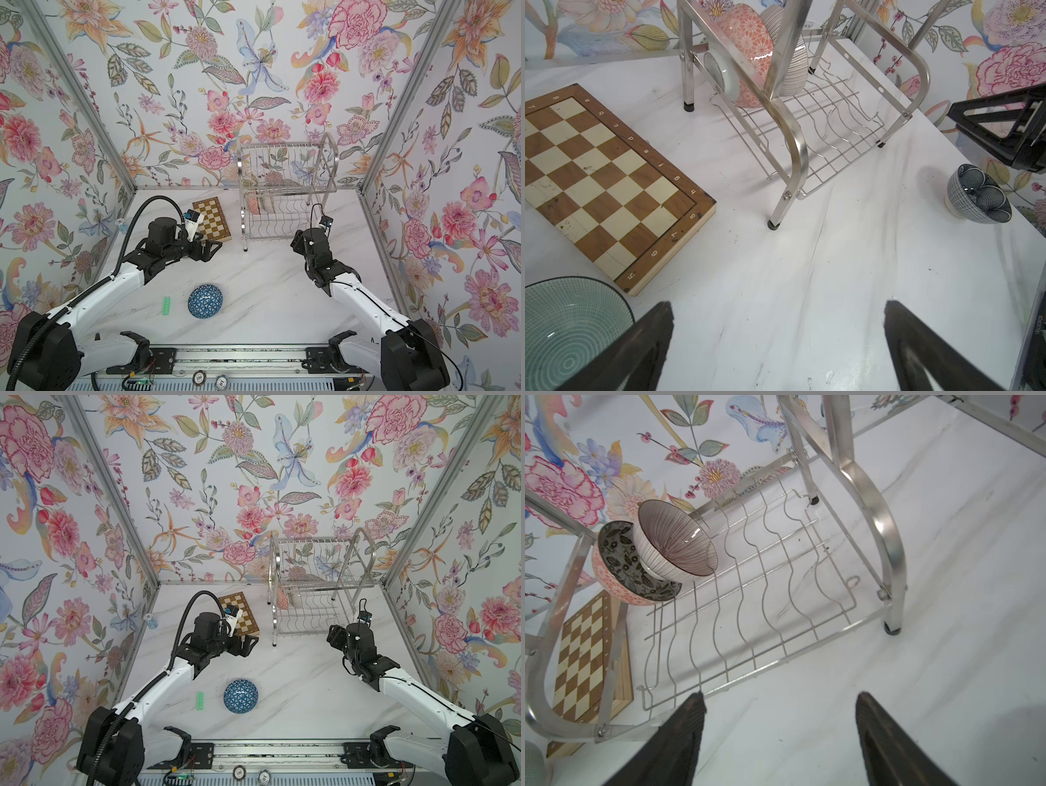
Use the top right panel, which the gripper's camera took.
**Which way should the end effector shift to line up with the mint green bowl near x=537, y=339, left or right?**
left

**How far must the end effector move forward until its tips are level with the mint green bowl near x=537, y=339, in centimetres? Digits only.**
4.9

